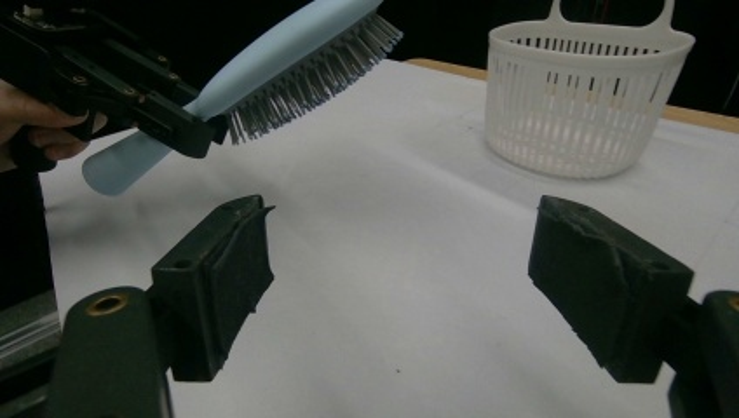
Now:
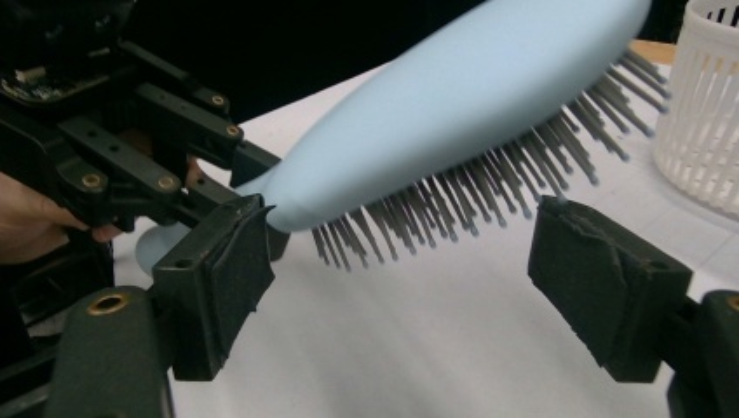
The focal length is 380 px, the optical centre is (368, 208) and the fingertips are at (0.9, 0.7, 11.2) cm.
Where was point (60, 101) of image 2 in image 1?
[54, 33]
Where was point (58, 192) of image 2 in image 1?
[48, 88]
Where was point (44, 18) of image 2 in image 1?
out of view
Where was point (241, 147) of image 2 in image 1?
[180, 85]
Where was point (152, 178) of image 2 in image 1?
[120, 86]
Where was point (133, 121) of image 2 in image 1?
[99, 60]
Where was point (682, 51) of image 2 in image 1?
[493, 65]
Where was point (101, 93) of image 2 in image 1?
[79, 38]
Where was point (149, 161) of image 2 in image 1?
[116, 78]
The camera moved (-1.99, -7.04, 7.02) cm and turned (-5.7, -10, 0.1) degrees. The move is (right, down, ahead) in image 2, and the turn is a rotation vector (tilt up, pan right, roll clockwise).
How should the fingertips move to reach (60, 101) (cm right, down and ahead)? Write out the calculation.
Match in image 1: (54, 33)
Lens distortion: small
Without the rotation = (54, 33) rotated by (5.7, 10, -0.1) degrees = (140, 10)
Parallax in y = 10 - 101 = -91 px
Pixels from centre = 10 - 208 = -198 px
Depth = (focal length * move down - pixels from centre * move ahead) / parallax = (380 * (-7.04) - (-198) * 7.02) / (-91) = (-2675.2 - (-1389.96)) / (-91) = -1285.24 / (-91) = 14.1 cm
Right of the camera ~ -11.6 cm
Down from the camera ~ -4.0 cm
From the fingertips = (right, down, depth) - fingertips = (-11.6, -4.0, 14.1) - (0.9, 0.7, 11.2) = (-12.5, -4.7, 2.9) cm
If I closed now, would that point be between the fingertips? no
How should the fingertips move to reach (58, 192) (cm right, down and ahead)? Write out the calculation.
Match in image 1: (48, 88)
Lens distortion: small
Without the rotation = (48, 88) rotated by (5.7, 10, -0.1) degrees = (139, 63)
Parallax in y = 63 - 192 = -129 px
Pixels from centre = 63 - 208 = -145 px
Depth = (focal length * move down - pixels from centre * move ahead) / parallax = (380 * (-7.04) - (-145) * 7.02) / (-129) = (-2675.2 - (-1017.9)) / (-129) = -1657.3 / (-129) = 12.8 cm
Right of the camera ~ -10.6 cm
Down from the camera ~ -0.6 cm
From the fingertips = (right, down, depth) - fingertips = (-10.6, -0.6, 12.8) - (0.9, 0.7, 11.2) = (-11.5, -1.3, 1.6) cm
If I closed now, would that point be between the fingertips? no
